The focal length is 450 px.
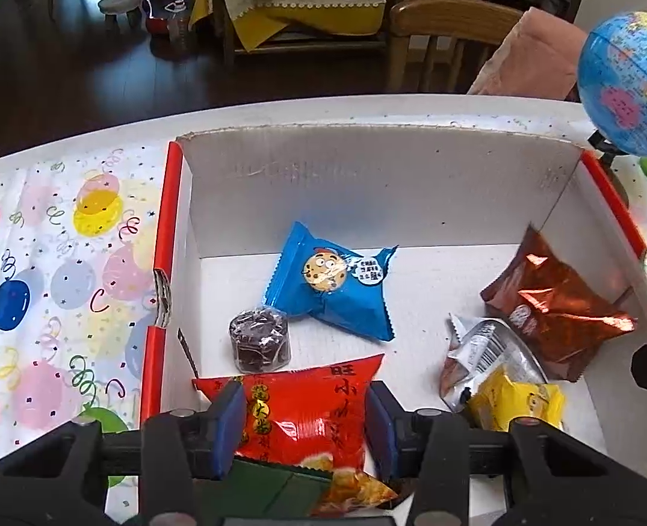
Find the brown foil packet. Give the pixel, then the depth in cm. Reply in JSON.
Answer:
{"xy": [551, 304], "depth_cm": 24.3}

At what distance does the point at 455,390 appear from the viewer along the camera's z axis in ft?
0.845

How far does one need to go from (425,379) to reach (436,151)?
0.144m

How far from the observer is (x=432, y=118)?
45.5 centimetres

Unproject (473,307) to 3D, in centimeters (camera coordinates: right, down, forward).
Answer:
(10.9, 3.1, 31.3)

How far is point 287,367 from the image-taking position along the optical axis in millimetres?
273

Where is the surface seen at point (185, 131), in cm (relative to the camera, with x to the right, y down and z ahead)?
(-13.2, -12.8, 40.9)

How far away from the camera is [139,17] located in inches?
88.81

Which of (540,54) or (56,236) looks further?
(540,54)

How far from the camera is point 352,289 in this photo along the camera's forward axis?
0.896 ft

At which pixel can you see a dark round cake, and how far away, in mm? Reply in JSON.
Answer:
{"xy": [260, 339], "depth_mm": 250}

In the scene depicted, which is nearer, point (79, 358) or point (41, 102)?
point (79, 358)

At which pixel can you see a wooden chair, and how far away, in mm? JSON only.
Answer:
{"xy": [442, 33], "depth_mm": 697}

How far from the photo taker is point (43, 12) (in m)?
2.461

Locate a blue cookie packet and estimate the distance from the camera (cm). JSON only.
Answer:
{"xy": [331, 286], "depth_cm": 27.1}

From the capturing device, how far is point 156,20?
199.1cm

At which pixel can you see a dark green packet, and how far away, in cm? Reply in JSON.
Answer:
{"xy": [263, 491], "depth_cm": 17.0}

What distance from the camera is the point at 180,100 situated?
1729 mm

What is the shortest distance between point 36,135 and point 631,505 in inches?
80.90

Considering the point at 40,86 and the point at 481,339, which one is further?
the point at 40,86

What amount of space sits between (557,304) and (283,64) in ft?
6.396

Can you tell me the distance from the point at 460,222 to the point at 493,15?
0.585 metres

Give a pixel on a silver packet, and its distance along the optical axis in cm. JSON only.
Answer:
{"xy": [481, 352], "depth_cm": 25.1}
